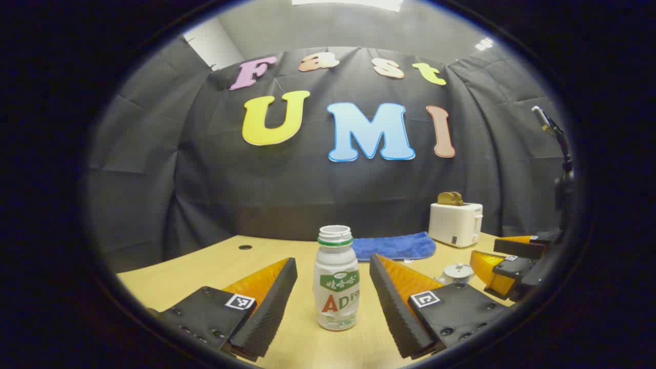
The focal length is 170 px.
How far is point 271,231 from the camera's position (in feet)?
2.186

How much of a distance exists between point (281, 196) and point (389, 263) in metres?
0.597

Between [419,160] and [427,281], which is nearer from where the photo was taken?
[427,281]

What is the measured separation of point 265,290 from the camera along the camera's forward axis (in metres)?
0.083

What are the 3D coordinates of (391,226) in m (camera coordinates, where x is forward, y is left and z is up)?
(0.629, -0.259, -0.183)

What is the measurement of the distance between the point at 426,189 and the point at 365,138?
0.361m

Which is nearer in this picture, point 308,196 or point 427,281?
point 427,281

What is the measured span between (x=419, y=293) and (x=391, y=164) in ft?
2.074

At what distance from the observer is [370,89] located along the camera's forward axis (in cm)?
63.3

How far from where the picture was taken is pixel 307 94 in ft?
2.168

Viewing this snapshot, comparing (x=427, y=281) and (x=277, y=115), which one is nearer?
(x=427, y=281)

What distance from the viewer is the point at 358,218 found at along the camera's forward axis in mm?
636

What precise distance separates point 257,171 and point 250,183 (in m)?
0.064

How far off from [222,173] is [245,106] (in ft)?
1.352

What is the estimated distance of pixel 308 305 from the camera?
0.256 meters

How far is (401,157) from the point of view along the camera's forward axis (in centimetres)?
62.2

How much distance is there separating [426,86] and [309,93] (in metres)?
0.603

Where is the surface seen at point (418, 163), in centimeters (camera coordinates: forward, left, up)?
(62.8, -38.8, 11.7)

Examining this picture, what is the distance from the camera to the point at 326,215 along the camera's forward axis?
64.1 centimetres

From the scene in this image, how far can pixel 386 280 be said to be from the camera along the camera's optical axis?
0.292 ft

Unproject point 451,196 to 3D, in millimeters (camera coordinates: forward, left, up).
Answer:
(497, -463, -37)
